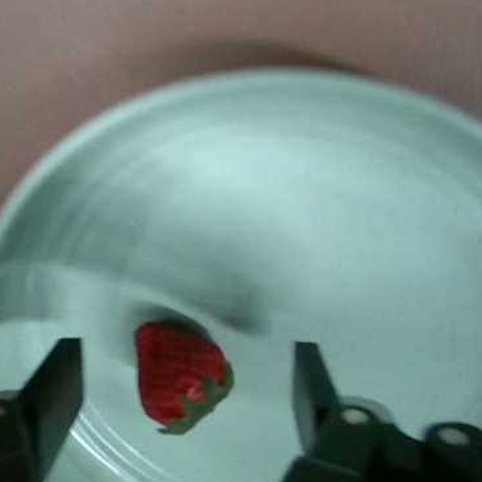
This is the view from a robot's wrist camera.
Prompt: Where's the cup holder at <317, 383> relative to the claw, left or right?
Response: Cup holder not found

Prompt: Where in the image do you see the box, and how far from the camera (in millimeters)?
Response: No box visible

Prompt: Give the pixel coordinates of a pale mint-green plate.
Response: <411, 212>

